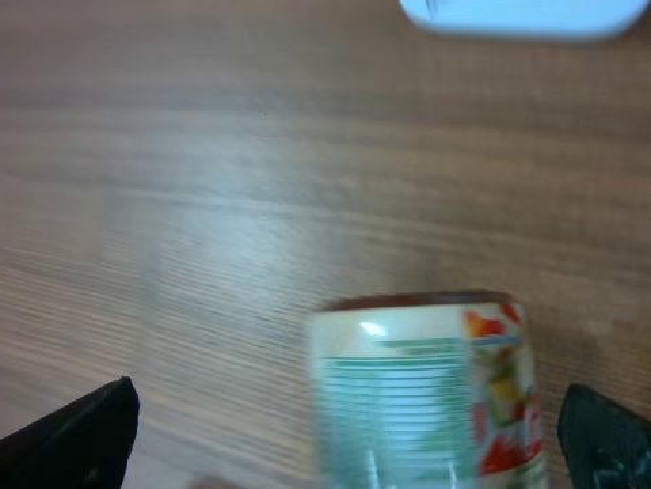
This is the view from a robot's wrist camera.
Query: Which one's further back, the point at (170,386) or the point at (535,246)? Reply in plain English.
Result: The point at (170,386) is further away.
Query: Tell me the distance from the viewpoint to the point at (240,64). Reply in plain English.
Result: About 21.6 cm.
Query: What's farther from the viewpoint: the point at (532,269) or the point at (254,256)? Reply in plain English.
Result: The point at (254,256) is farther.
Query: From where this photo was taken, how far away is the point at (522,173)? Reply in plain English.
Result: Estimated at 16.5 cm.
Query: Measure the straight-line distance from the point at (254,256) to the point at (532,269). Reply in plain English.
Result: approx 11.5 cm
